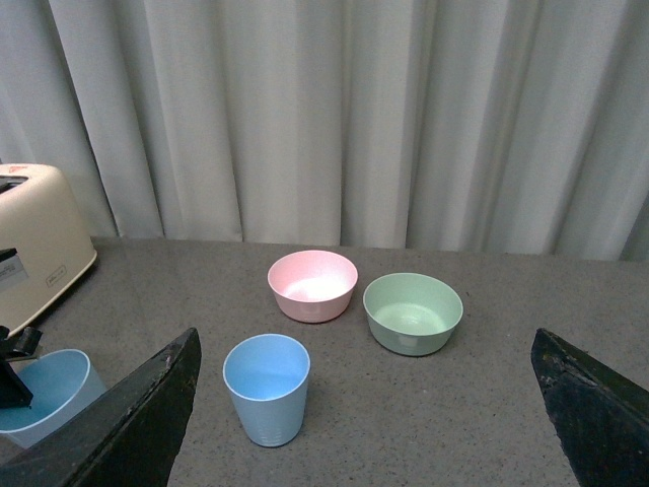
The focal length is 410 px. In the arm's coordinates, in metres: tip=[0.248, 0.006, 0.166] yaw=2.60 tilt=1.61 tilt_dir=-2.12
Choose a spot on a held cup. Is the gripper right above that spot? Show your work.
Held cup: at (50, 392)
Spot straight below the gripper: below the picture
Gap right in the picture ≈ -0.263 m
Gap up in the picture ≈ 0.180 m
Picture right, in the arm's axes = (cos(yaw), sin(yaw)) = (cos(2.60), sin(2.60)) = (-0.857, 0.516)
Picture up, in the arm's axes = (-sin(yaw), cos(yaw)) = (-0.516, -0.857)
Move = gap right · picture right + gap up · picture up = -0.263 · (-0.857, 0.516) + 0.180 · (-0.516, -0.857) = (0.133, -0.290) m
New position = tip + move = (0.248, 0.006) + (0.133, -0.290) = (0.381, -0.284) m
Distance to move = √(0.133² + (-0.290)²) = 0.319 m
Lined up (within 0.02 m)? 0.319 ≥ 0.02, so no
